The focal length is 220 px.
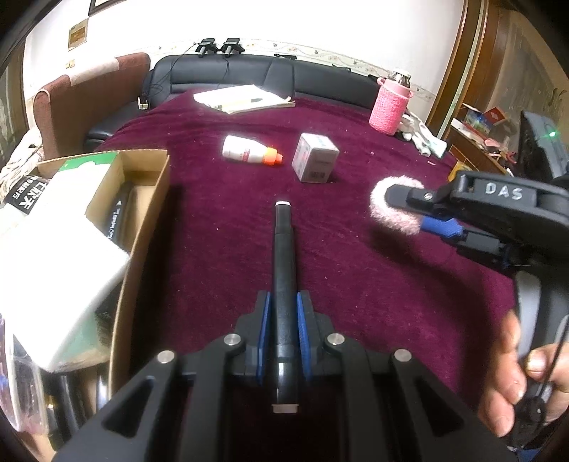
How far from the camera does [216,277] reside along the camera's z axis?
0.144 meters

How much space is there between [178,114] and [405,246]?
0.424m

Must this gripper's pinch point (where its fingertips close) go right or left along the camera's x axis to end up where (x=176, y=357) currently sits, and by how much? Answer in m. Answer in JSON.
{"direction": "left", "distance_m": 0.040}

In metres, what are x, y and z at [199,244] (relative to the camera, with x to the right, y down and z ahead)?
(-0.065, 0.004, 0.159)

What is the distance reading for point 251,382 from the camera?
65mm

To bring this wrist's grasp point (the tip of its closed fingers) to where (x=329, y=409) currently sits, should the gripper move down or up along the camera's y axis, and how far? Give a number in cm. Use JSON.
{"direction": "down", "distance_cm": 6.5}

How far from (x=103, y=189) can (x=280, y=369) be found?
0.176m

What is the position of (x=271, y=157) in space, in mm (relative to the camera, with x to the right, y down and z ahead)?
(-14, -92, 233)

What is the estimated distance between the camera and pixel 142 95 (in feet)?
3.275

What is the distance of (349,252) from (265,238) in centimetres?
7.2

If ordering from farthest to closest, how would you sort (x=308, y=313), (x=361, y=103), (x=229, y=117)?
(x=361, y=103) → (x=229, y=117) → (x=308, y=313)

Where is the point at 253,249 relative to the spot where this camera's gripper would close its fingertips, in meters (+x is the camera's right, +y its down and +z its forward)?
(-0.023, -0.027, 0.035)

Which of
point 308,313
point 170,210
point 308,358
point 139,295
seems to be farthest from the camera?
point 170,210

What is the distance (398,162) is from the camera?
0.350 m

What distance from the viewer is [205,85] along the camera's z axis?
103.2 centimetres

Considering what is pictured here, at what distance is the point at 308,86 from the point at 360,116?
861mm

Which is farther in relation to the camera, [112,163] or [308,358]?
[112,163]

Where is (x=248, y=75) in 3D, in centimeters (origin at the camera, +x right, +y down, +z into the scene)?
(-21.7, -98.9, 103.0)

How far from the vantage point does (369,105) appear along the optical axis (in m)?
1.198

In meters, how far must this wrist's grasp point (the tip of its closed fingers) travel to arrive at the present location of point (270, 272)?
0.029

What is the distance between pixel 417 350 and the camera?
12.9 cm

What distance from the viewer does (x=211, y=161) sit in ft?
0.778

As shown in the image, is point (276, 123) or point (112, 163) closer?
point (112, 163)

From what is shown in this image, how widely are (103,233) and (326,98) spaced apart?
1.429 metres

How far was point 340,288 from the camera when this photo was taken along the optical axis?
0.512ft

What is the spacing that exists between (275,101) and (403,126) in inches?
13.48

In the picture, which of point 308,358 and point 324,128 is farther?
point 324,128
